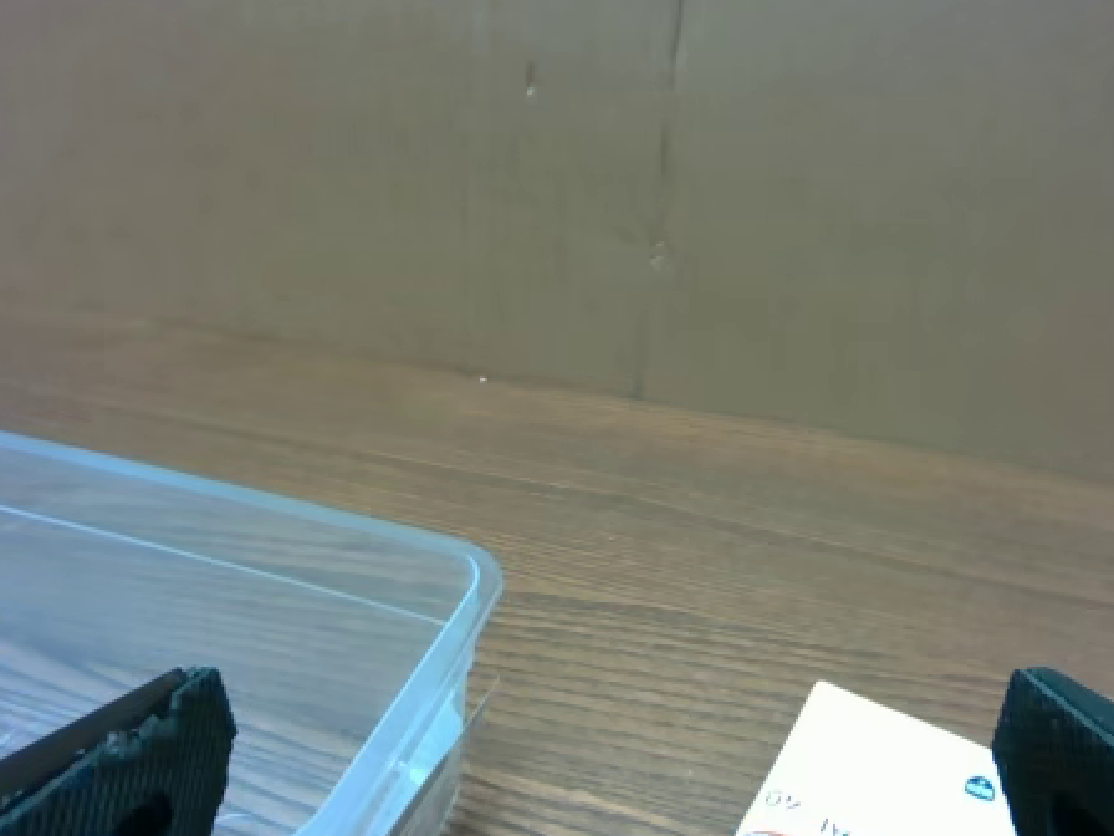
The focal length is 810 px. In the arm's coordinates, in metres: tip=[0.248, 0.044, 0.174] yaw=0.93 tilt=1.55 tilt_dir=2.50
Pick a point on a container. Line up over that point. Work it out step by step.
Container: pixel (43, 571)
Spot straight below the gripper: below the image
Gap right in the image ≈ -0.227 m
Gap up in the image ≈ 0.206 m
Image right, in the arm's axes = (cos(yaw), sin(yaw)) = (cos(0.93), sin(0.93)) = (0.598, 0.802)
Image up, in the arm's axes = (-sin(yaw), cos(yaw)) = (-0.802, 0.598)
Move = gap right · image right + gap up · image up = -0.227 · (0.598, 0.802) + 0.206 · (-0.802, 0.598) = (-0.301, -0.059) m
Goal = tip + move = (0.248, 0.044) + (-0.301, -0.059) = (-0.053, -0.015) m
Length of the move = √((-0.301)² + (-0.059)²) = 0.307 m
Already lined up (within 0.02 m)? 0.307 ≥ 0.02, so no
